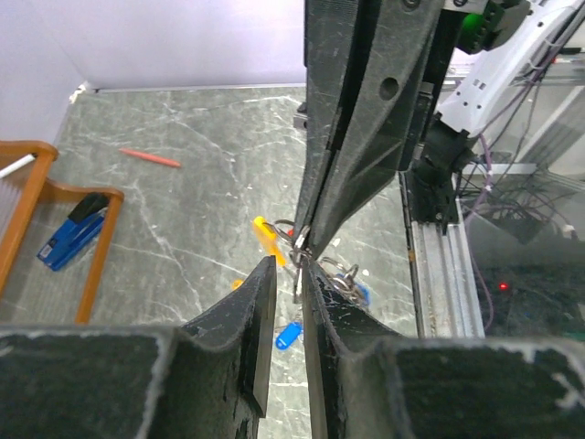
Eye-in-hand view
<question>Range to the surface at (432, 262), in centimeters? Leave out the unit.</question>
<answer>59.3</answer>
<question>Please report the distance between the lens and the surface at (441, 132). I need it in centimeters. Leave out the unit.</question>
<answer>53.2</answer>
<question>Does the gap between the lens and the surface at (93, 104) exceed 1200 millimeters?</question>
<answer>No</answer>
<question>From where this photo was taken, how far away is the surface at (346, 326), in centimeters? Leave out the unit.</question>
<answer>8.2</answer>
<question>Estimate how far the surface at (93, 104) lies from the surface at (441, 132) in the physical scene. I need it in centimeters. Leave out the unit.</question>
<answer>73.4</answer>
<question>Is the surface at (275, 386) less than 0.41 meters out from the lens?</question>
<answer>No</answer>
